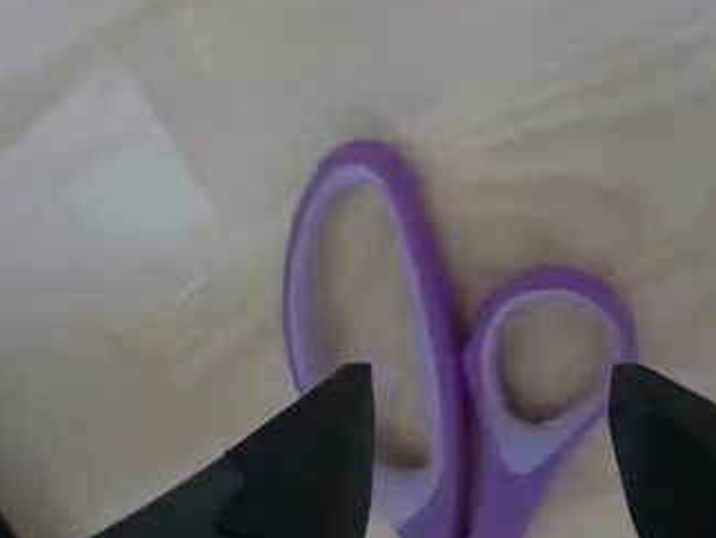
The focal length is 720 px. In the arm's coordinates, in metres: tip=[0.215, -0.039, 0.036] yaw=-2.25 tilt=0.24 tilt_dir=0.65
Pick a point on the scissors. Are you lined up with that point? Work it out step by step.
Scissors: pixel (456, 503)
Spot straight below the gripper: (526, 311)
Error right in the image ≈ -0.013 m
Error up in the image ≈ -0.046 m
Image right, in the arm's axes = (cos(yaw), sin(yaw)) = (cos(-2.25), sin(-2.25)) = (-0.628, -0.778)
Image up, in the arm's axes = (-sin(yaw), cos(yaw)) = (0.778, -0.628)
Move = error right × image right + error up × image up = -0.013 × (-0.628, -0.778) + (-0.046) × (0.778, -0.628) = (-0.028, 0.039) m
Goal = tip + move = (0.215, -0.039) + (-0.028, 0.039) = (0.187, 0.000) m
Distance to move = √((-0.028)² + 0.039²) = 0.048 m
Lined up (within 0.02 m)? 0.048 ≥ 0.02, so no
